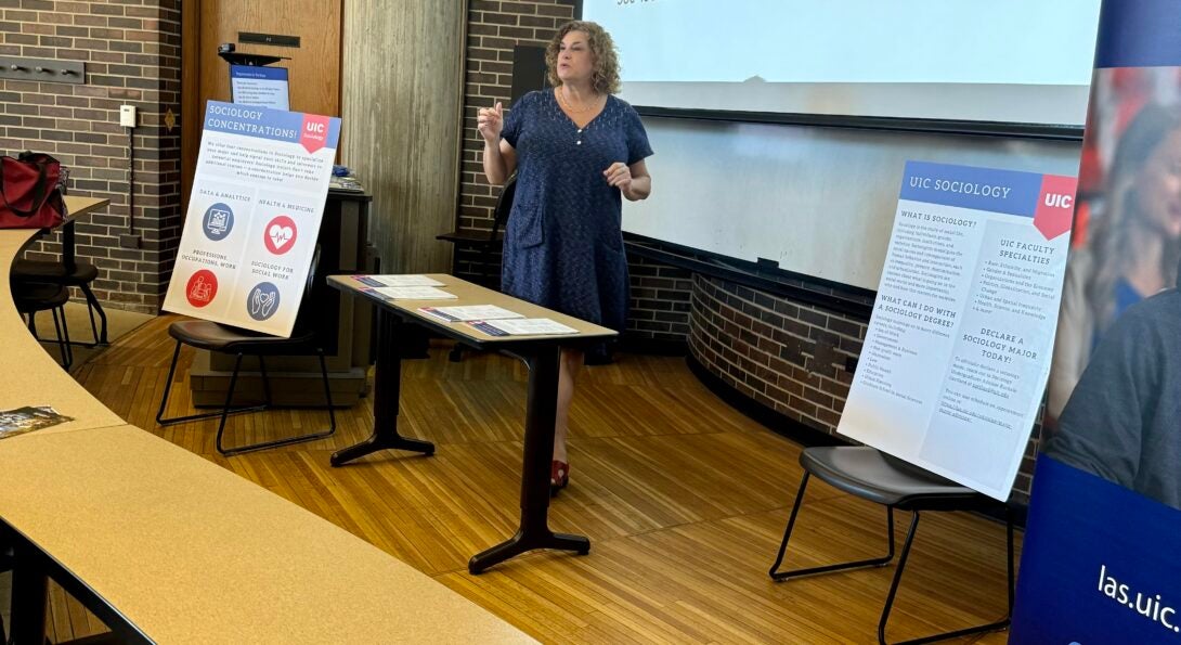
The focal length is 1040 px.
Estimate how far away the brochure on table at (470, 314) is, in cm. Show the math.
Endpoints: (417, 310), (523, 317)
Actual size ≈ 33.0 cm
Size in the image = √((523 − 417)² + (317 − 310)²) = 106 px
Depth = focal length × actual size ÷ size in the image = 1040 × 33.0 ÷ 106 = 323.8 cm
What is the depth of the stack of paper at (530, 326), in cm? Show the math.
Endpoints: (472, 326), (569, 326)
Actual size ≈ 28.6 cm
Size in the image = 569 − 472 = 97 px
Depth = focal length × actual size ÷ size in the image = 1040 × 28.6 ÷ 97 = 306.6 cm
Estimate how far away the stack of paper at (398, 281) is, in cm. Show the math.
Endpoints: (355, 280), (439, 281)
Actual size ≈ 30.1 cm
Size in the image = √((439 − 355)² + (281 − 280)²) = 84 px
Depth = focal length × actual size ÷ size in the image = 1040 × 30.1 ÷ 84 = 372.7 cm
